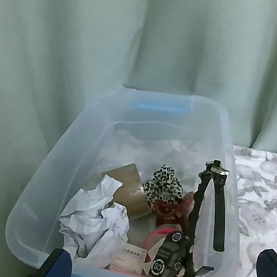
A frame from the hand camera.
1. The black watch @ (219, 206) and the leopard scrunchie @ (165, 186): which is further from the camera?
leopard scrunchie
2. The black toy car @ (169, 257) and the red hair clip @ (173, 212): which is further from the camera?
red hair clip
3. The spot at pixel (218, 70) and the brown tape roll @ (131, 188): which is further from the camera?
spot at pixel (218, 70)
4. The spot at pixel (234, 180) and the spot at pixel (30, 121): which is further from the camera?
spot at pixel (30, 121)
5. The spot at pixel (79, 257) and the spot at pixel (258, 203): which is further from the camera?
spot at pixel (258, 203)
